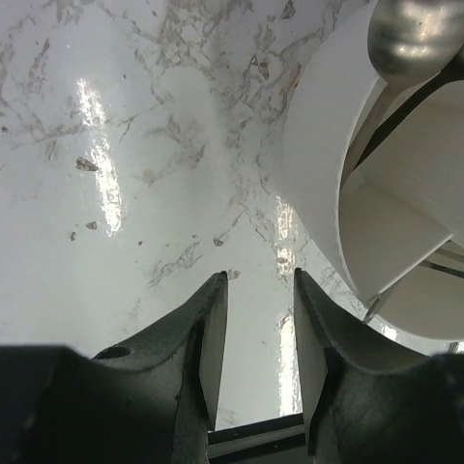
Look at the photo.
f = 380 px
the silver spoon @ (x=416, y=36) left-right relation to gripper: right
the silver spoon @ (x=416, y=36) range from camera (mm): 103
